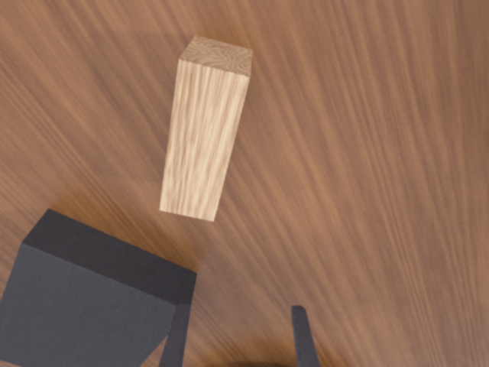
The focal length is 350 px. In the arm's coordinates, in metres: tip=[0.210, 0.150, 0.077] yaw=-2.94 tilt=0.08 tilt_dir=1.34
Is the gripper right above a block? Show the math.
Block: at (203, 125)
Going straight down, the gripper lands at: (250, 146)
Error right in the image ≈ -0.024 m
Error up in the image ≈ 0.040 m
Image right, in the arm's axes = (cos(yaw), sin(yaw)) = (cos(-2.94), sin(-2.94)) = (-0.980, -0.200)
Image up, in the arm's axes = (-sin(yaw), cos(yaw)) = (0.200, -0.980)
Move = error right · image right + error up · image up = -0.024 · (-0.980, -0.200) + 0.040 · (0.200, -0.980) = (0.032, -0.034) m
New position = tip + move = (0.210, 0.150) + (0.032, -0.034) = (0.242, 0.116) m
Distance to move = √(0.032² + (-0.034)²) = 0.047 m
Lined up (within 0.02 m)? 0.047 ≥ 0.02, so no
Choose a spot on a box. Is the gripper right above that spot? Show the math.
Box: at (87, 298)
Going straight down, the gripper lands at: (250, 146)
Error right in the image ≈ -0.128 m
Error up in the image ≈ -0.123 m
Image right, in the arm's axes = (cos(yaw), sin(yaw)) = (cos(-2.94), sin(-2.94)) = (-0.980, -0.200)
Image up, in the arm's axes = (-sin(yaw), cos(yaw)) = (0.200, -0.980)
Move = error right · image right + error up · image up = -0.128 · (-0.980, -0.200) + (-0.123) · (0.200, -0.980) = (0.101, 0.146) m
New position = tip + move = (0.210, 0.150) + (0.101, 0.146) = (0.311, 0.296) m
Distance to move = √(0.101² + 0.146²) = 0.178 m
Lined up (within 0.02 m)? 0.178 ≥ 0.02, so no
